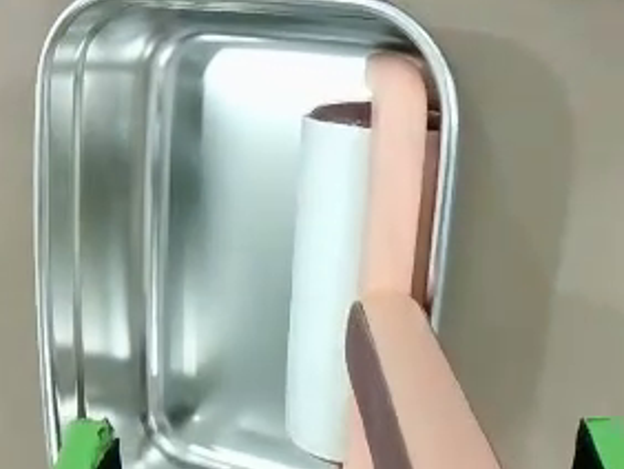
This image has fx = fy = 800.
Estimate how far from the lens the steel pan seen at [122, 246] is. Approx. 11.1 inches
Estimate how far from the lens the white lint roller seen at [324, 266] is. Approx. 8.6 inches
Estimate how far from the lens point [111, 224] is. Approx. 10.8 inches
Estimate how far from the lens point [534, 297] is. Approx. 9.7 inches
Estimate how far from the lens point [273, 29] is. Approx. 10.0 inches
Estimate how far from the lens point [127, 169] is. Approx. 10.9 inches
